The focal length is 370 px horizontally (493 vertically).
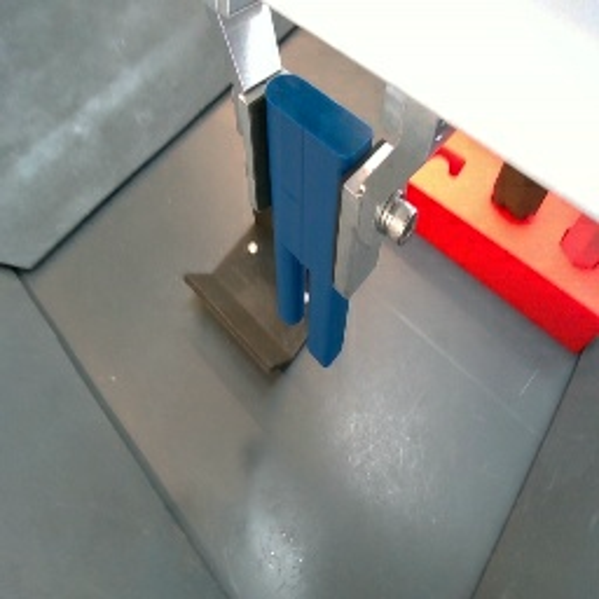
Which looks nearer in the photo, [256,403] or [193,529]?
[193,529]

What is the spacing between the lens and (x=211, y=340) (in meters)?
0.379

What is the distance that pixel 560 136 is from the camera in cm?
6.1

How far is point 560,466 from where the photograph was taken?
11.40 inches

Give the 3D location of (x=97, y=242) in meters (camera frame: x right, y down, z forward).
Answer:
(-0.237, -0.052, 0.440)

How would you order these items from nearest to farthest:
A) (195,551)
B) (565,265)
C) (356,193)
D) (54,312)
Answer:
(356,193) → (195,551) → (565,265) → (54,312)

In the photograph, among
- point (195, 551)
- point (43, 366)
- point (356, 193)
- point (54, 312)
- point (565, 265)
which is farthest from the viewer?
point (54, 312)

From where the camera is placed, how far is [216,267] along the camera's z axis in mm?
405

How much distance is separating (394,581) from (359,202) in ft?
0.877

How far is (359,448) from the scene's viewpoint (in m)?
0.328

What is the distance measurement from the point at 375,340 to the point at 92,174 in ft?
1.222

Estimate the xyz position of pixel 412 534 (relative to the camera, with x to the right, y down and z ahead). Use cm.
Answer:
(9.9, 14.5, 29.8)

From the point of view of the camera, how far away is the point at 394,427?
0.333m

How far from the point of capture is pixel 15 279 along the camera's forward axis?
416mm

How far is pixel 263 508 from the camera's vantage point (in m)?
0.313

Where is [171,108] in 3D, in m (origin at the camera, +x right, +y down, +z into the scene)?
(-0.163, -0.194, 0.492)

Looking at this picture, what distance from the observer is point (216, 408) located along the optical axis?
0.350m

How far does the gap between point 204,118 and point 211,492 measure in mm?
378

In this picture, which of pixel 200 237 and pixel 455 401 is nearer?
pixel 455 401

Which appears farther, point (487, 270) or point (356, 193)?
point (487, 270)

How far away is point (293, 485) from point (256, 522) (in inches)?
1.54

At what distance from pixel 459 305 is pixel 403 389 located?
0.095 metres

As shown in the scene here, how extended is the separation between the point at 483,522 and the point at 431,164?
0.261 metres
